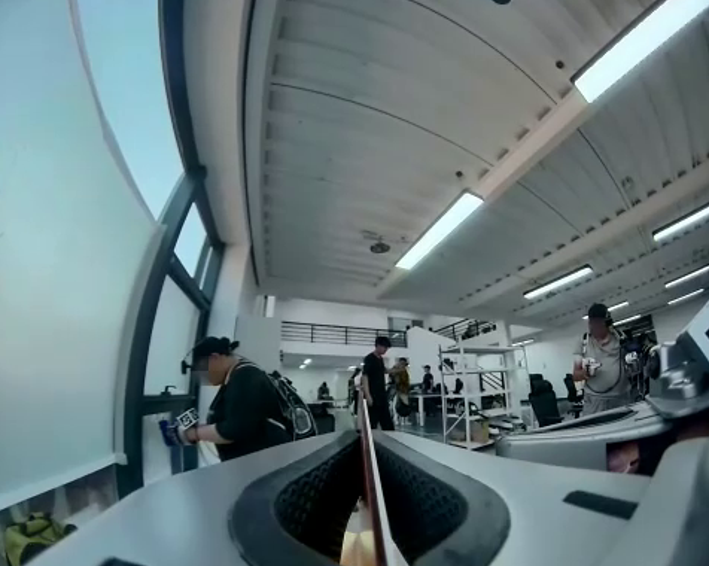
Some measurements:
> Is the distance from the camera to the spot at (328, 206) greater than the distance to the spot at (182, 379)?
Yes
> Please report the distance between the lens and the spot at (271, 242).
2.67 m
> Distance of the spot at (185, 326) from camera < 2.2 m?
Yes
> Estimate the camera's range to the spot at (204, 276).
1.94 m
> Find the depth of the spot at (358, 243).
2.74 m
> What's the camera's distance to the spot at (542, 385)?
2.12 m
